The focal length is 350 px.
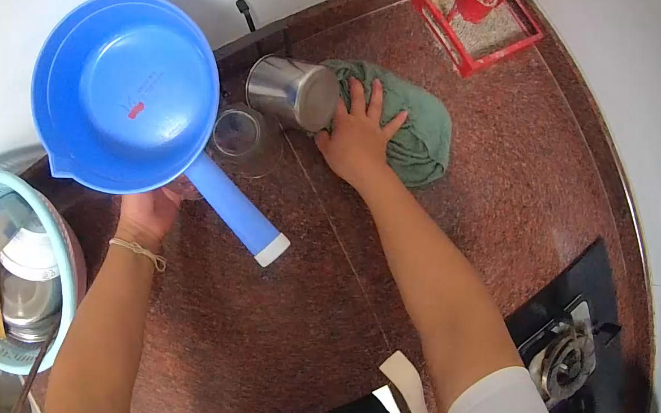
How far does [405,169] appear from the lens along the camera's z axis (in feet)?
1.649

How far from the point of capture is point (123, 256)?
0.332m

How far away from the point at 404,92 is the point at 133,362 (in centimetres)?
49.5

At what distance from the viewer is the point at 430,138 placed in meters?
0.500

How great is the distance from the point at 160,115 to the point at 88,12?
0.140 m

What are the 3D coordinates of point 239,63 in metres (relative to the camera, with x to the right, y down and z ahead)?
(-0.125, -0.205, 0.458)

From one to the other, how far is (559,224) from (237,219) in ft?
1.770

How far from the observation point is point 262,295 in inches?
18.95

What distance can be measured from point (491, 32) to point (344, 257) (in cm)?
47.2

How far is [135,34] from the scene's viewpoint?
0.285 m

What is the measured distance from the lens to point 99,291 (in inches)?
11.62

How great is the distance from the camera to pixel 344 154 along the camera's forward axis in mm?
440

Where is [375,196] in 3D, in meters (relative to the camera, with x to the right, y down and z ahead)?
(0.053, -0.011, 0.412)

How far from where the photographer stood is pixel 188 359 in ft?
1.529

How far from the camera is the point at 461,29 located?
1.725 ft

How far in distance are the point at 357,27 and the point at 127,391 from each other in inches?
23.63

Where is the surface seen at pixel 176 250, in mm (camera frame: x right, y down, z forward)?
(-224, 68, 475)
